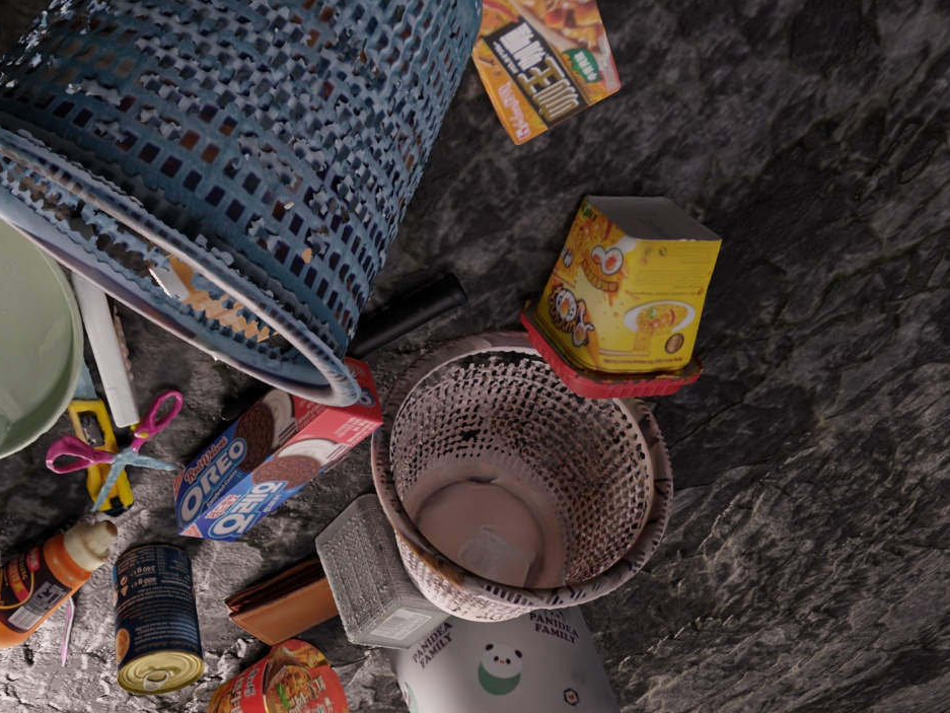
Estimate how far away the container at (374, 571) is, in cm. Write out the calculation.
Edges: (334, 519), (411, 645)
Physical size parallel to the image plane ≈ 14.0 cm
Apparent size = √((411 - 334)² + (645 - 519)²) = 148 px
Focal length ≈ 930 px
Depth = focal length × physical size / apparent size = 930 × 14.0 / 148 = 88.0 cm
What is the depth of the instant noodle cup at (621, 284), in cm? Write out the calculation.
Edges: (621, 197), (621, 398)
Physical size parallel to the image plane ≈ 14.9 cm
Apparent size = 398 - 197 = 201 px
Depth = focal length × physical size / apparent size = 930 × 14.9 / 201 = 68.9 cm
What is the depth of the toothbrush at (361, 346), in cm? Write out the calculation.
Edges: (221, 416), (460, 284)
Physical size parallel to the image plane ≈ 21.0 cm
Apparent size = √((460 - 221)² + (416 - 284)²) = 273 px
Depth = focal length × physical size / apparent size = 930 × 21.0 / 273 = 71.5 cm
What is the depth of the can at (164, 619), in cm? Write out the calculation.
Edges: (149, 544), (161, 693)
Physical size parallel to the image plane ≈ 13.5 cm
Apparent size = √((161 - 149)² + (693 - 544)²) = 149 px
Depth = focal length × physical size / apparent size = 930 × 13.5 / 149 = 84.3 cm
